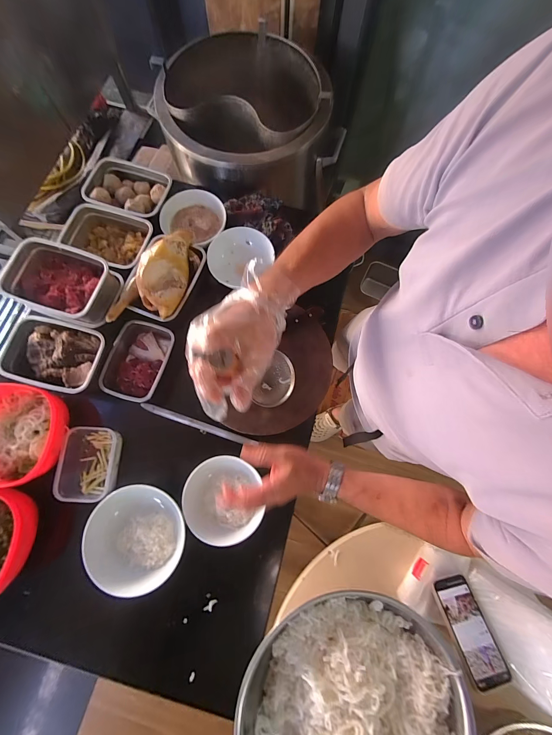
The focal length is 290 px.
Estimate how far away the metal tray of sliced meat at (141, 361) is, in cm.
68.9
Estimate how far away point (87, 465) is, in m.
0.612
